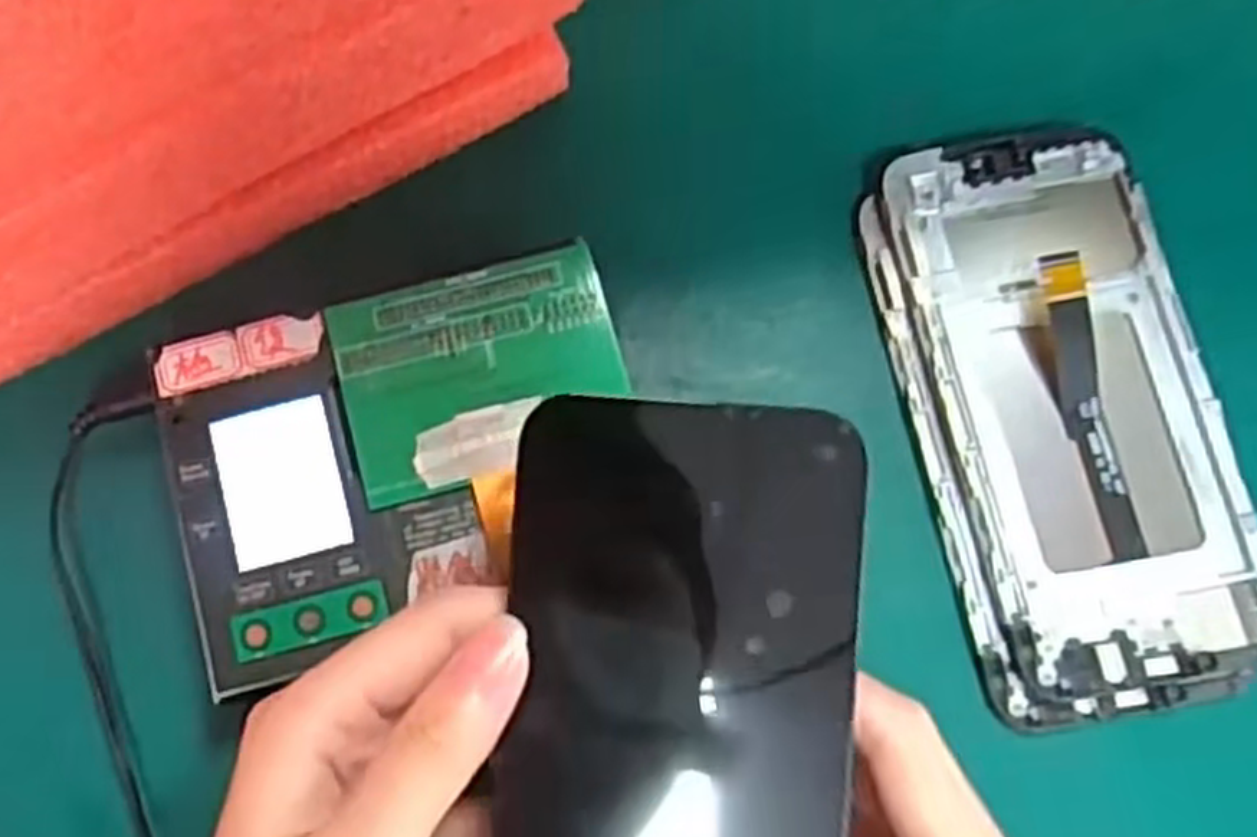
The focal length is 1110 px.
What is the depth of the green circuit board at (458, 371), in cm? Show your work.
Edge pixels: (344, 411), (618, 338)
Actual span ≈ 7.6 cm
Apparent span = sqrt((618 - 344)^2 + (411 - 338)^2) = 284 px
Distance = focal length * actual span / apparent span = 1110 * 7.6 / 284 = 29.7 cm
